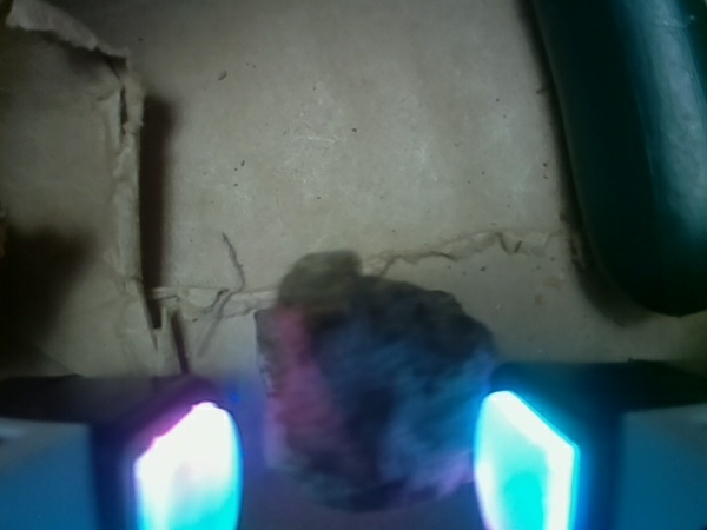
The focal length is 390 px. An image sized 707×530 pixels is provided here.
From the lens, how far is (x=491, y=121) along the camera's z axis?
0.231 ft

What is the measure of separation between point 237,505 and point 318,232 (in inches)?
2.14

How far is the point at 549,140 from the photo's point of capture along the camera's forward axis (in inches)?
2.78

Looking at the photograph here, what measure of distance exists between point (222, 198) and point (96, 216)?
0.072 feet

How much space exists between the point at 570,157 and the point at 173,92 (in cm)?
7.1

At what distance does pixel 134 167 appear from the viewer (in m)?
0.061

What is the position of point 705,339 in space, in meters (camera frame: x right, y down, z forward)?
(0.068, 0.014, 0.071)

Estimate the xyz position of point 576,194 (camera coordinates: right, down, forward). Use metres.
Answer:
(0.038, -0.012, 0.066)

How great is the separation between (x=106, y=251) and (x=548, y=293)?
0.079m

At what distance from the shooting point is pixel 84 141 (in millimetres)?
63

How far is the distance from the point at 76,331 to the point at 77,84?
0.043 meters

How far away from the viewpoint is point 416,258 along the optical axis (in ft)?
0.230

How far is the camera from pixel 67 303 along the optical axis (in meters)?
0.065

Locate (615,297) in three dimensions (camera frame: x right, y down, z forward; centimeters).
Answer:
(4.8, 0.6, 7.1)

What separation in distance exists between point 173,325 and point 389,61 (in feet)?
0.201

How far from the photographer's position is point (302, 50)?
0.069 m

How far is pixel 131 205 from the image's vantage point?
0.062m

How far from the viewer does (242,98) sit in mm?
69
